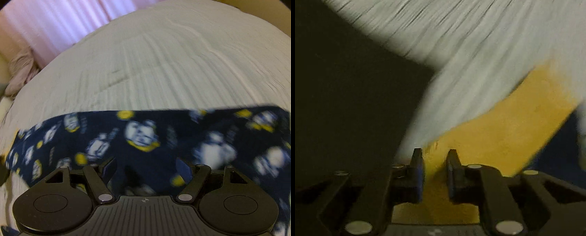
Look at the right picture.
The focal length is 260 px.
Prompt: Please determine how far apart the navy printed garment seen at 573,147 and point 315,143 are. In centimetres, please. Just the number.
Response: 21.9

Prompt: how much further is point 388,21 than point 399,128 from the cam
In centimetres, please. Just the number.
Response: 4.5

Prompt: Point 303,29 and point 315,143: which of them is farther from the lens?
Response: point 303,29

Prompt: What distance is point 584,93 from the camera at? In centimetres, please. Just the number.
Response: 25.8

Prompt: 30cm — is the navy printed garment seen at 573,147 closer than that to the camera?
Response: yep

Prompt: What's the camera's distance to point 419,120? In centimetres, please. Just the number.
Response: 19.6

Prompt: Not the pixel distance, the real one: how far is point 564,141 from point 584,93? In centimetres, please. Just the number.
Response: 7.7

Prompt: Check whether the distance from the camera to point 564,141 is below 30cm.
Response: yep

